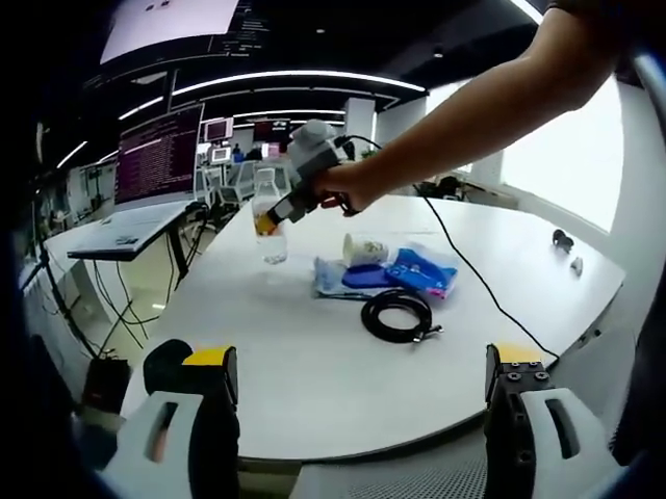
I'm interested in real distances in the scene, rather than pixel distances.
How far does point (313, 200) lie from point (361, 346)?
22.2 centimetres

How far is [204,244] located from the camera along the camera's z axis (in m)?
2.191

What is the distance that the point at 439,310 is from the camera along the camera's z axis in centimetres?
36.8

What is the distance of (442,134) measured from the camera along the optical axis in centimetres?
19.5

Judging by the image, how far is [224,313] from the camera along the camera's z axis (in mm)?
316

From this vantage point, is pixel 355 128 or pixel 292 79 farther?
pixel 355 128

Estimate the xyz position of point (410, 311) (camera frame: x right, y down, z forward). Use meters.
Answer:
(0.097, 0.094, 0.362)

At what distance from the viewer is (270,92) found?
4134 mm

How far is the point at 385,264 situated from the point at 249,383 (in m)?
0.357

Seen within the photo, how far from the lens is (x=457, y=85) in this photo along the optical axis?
2798 mm

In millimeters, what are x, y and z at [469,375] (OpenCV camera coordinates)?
(159, 164, 241)

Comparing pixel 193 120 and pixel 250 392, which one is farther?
pixel 193 120

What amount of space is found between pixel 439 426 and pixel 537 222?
1729 mm

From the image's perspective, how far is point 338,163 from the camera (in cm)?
29.0

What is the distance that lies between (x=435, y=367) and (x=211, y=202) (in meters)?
3.002

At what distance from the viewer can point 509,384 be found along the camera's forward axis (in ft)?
0.201

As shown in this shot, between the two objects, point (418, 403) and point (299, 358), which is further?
point (299, 358)

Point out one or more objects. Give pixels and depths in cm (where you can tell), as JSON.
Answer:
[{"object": "bottle", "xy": [271, 224], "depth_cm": 33.6}, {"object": "cable coil", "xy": [394, 315]}]
